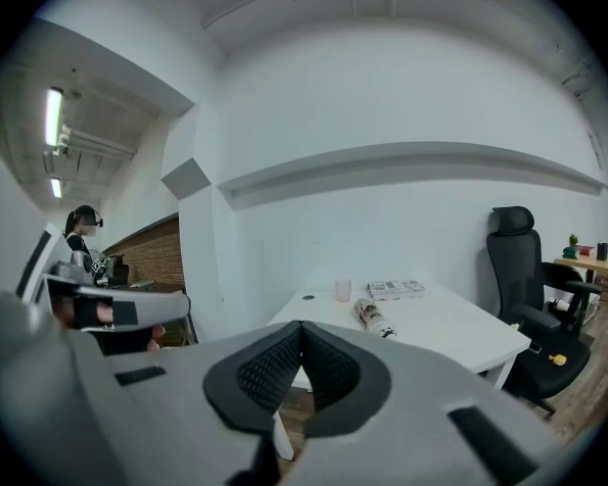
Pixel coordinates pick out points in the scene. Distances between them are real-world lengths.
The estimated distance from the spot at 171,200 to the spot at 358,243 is 155.9 cm.
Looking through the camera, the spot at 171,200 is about 109.8 cm away.
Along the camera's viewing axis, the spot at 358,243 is 82.2 cm out.
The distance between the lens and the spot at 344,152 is 70.5 cm.
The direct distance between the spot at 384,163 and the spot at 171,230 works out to 193.8 cm.
